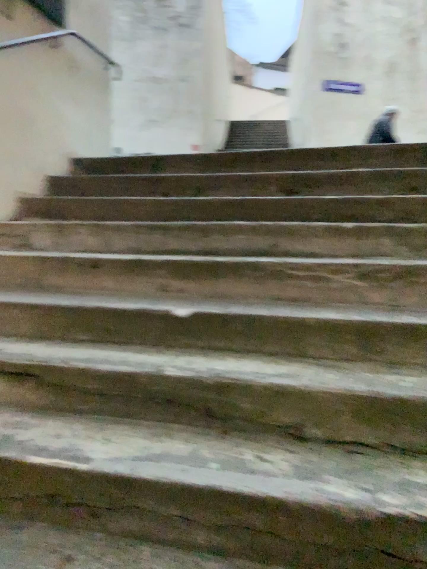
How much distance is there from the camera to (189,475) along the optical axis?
1116 millimetres

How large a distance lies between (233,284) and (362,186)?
111 centimetres

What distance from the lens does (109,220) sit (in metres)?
2.63

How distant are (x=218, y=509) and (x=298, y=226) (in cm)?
151

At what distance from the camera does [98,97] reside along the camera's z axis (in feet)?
11.9

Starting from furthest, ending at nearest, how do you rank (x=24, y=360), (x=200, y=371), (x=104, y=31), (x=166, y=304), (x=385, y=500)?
(x=104, y=31)
(x=166, y=304)
(x=24, y=360)
(x=200, y=371)
(x=385, y=500)

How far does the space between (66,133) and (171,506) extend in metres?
2.82

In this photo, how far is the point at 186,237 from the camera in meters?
2.30

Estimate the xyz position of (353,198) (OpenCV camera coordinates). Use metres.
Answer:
(0.74, -0.42, 2.50)

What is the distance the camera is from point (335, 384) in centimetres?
134

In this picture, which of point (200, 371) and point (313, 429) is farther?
point (200, 371)

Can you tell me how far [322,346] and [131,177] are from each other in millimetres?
1925

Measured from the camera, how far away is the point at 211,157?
3.04 meters

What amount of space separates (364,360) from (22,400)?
1.10m

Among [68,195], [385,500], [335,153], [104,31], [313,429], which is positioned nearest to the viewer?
[385,500]

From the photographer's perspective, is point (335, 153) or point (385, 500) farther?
point (335, 153)

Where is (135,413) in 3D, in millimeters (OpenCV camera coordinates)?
(-231, 406, 1431)

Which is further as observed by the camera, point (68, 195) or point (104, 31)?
point (104, 31)

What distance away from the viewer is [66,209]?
112 inches

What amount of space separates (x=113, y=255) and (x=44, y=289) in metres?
0.33

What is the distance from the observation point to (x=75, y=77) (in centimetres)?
337

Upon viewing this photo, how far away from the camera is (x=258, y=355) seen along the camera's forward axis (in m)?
1.59

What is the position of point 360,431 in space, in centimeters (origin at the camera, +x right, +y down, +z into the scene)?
(39, 41, 126)
